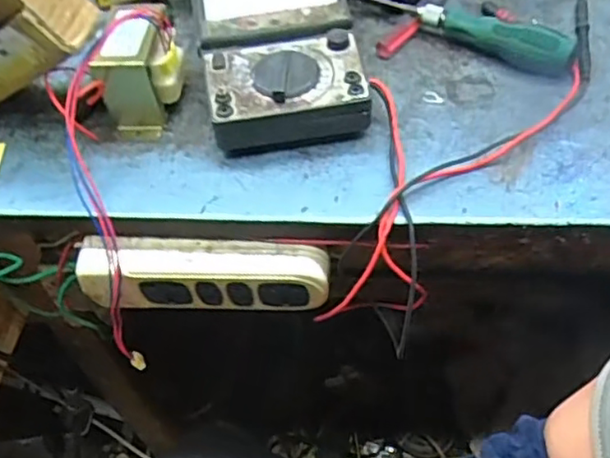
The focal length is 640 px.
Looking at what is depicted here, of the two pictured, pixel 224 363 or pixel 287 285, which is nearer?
pixel 287 285

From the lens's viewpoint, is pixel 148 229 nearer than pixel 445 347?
Yes

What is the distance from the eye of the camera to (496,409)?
40.20 inches

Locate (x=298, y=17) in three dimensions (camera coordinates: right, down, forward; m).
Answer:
(-0.005, -0.152, 0.471)

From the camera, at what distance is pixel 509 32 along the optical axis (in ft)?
1.57

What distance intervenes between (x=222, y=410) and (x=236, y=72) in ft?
2.40

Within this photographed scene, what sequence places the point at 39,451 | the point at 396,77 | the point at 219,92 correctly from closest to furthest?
the point at 219,92
the point at 396,77
the point at 39,451

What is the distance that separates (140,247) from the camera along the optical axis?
444mm

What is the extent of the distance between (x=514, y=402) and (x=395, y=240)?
702 mm

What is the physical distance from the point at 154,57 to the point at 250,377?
71.5 centimetres

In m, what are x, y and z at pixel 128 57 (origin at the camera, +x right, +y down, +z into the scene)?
(-0.118, -0.115, 0.438)

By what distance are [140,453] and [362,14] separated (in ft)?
2.43

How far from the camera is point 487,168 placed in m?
0.42

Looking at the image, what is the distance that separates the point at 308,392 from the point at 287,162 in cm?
71.7

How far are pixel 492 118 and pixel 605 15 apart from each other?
0.16 meters

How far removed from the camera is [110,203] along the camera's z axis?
424 mm

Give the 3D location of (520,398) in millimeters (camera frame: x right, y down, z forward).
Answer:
(345, 271, 1004)

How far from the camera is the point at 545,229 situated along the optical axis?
0.40m

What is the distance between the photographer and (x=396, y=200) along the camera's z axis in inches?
15.97

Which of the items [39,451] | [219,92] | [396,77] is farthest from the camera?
[39,451]

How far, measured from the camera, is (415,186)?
41.7 centimetres

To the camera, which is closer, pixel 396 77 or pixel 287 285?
pixel 287 285

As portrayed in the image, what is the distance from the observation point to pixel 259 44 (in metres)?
0.47
